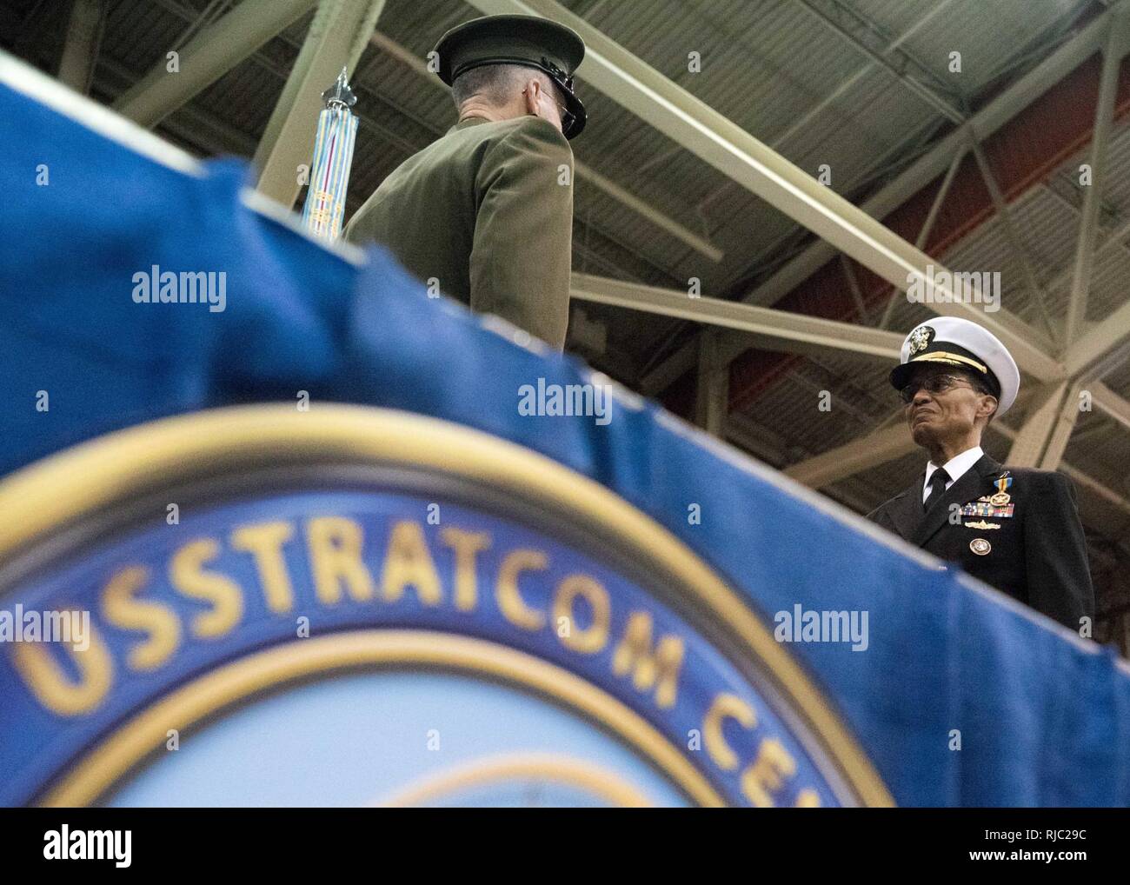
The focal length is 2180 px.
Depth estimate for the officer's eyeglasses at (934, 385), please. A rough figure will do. 4.3 m
